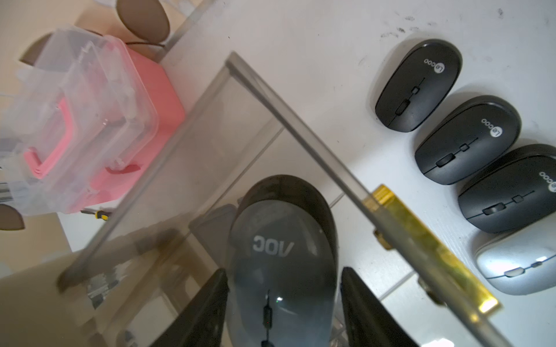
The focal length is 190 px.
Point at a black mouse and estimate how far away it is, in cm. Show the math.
Location: (421, 81)
Endpoints: (396, 69), (441, 100)
Size in the image = √((441 − 396)² + (100 − 69)²) = 55 px
Physical size ≈ 5.6 cm
Distance from the camera = focal length × physical size / size in the image = 190 × 5.6 / 55 = 19.3 cm
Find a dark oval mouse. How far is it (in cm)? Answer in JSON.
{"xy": [506, 198], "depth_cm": 19.1}
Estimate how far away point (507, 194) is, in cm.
19.1
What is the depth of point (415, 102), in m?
0.211
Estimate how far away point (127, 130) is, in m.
0.254
